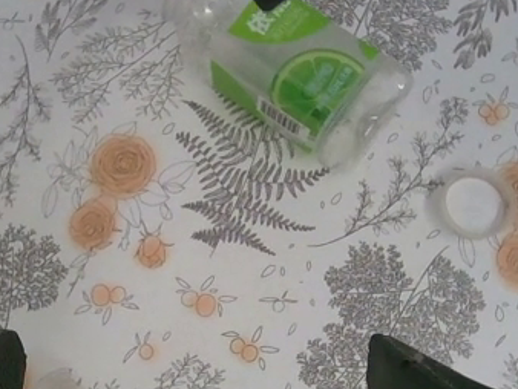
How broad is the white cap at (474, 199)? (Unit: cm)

4.3 centimetres.

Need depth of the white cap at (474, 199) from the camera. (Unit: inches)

13.7 inches.

